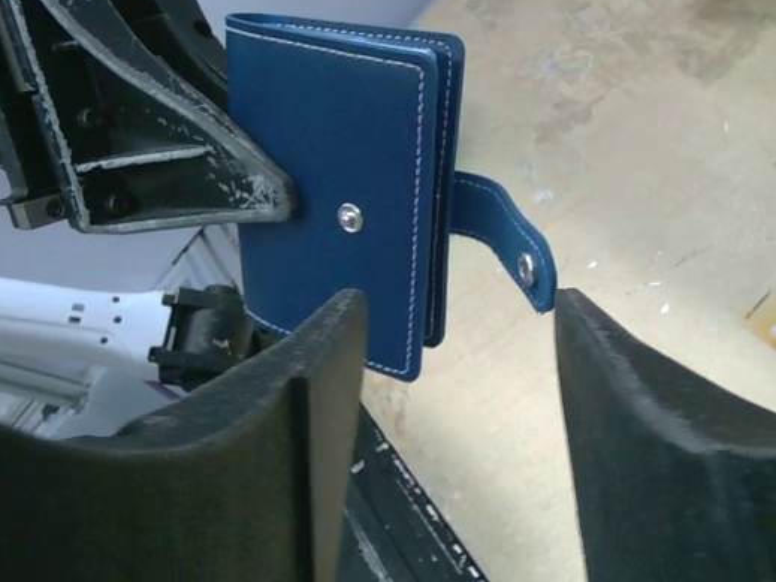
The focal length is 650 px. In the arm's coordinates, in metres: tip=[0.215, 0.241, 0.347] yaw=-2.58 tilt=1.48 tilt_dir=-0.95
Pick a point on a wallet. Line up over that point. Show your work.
Wallet: pixel (346, 89)
Spot straight below the gripper: (750, 511)
Offset right in the picture ~ -0.024 m
Offset up in the picture ~ 0.061 m
Picture right, in the arm's axes = (cos(yaw), sin(yaw)) = (cos(-2.58), sin(-2.58)) = (-0.846, -0.533)
Picture up, in the arm's axes = (-sin(yaw), cos(yaw)) = (0.533, -0.846)
Move = offset right * picture right + offset up * picture up = -0.024 * (-0.846, -0.533) + 0.061 * (0.533, -0.846) = (0.053, -0.039) m
Goal = tip + move = (0.215, 0.241) + (0.053, -0.039) = (0.268, 0.202) m
Distance to move = sqrt(0.053**2 + (-0.039)**2) = 0.066 m
Lined up to begin with (within 0.02 m)? 0.066 >= 0.02, so no
